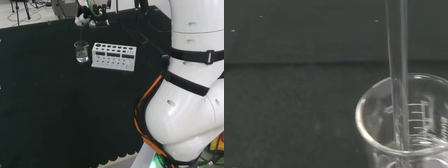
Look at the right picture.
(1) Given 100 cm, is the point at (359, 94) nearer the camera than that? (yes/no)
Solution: yes
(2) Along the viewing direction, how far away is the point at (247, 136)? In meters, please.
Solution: ~0.406 m
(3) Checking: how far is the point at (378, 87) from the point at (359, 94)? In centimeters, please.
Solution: ~13.5 cm
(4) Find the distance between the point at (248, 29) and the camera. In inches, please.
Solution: ~21.1 in
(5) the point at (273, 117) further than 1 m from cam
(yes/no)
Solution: no
